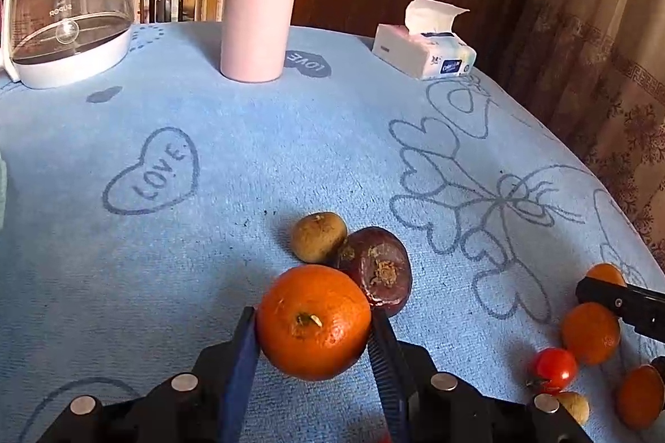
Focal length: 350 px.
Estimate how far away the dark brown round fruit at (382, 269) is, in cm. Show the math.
Actual span ~ 4.0 cm
Opposite edges: (350, 234), (407, 297)
Span in the image = sqrt((407 - 350)**2 + (297 - 234)**2) = 85 px
Depth = focal length * actual span / span in the image = 350 * 4.0 / 85 = 16.5 cm
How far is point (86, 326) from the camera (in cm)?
12.5
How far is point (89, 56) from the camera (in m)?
0.257
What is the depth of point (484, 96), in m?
0.401
